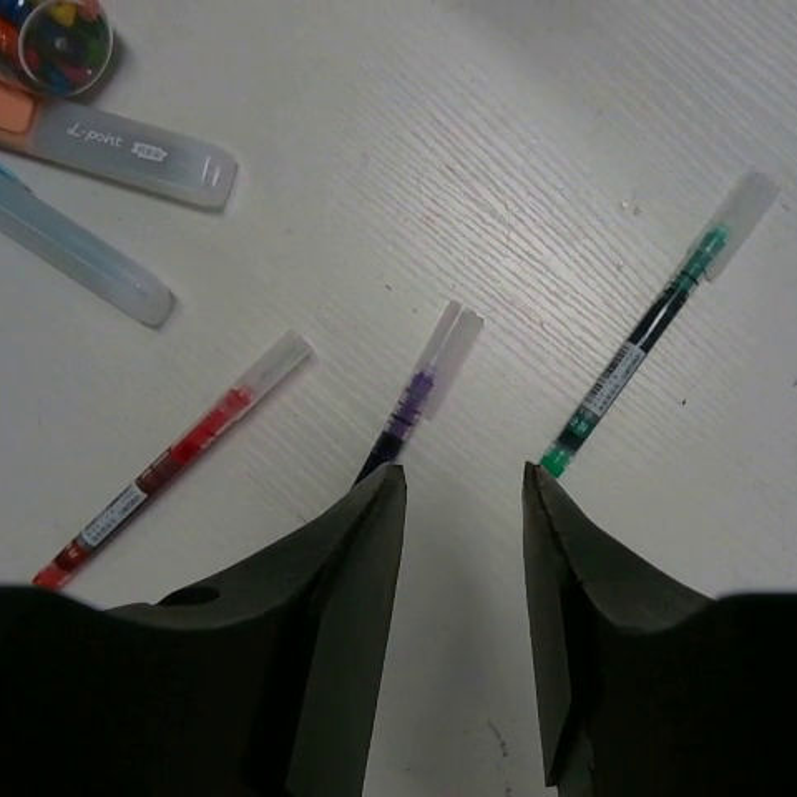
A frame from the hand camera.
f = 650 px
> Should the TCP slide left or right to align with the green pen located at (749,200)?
right
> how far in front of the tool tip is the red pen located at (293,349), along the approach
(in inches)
3.6 in
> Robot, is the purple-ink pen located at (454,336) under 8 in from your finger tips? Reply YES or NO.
YES
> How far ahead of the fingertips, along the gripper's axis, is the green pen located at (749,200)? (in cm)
14.1 cm
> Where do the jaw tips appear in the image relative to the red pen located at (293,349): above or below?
below
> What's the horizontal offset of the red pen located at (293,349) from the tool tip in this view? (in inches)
2.7 in to the left
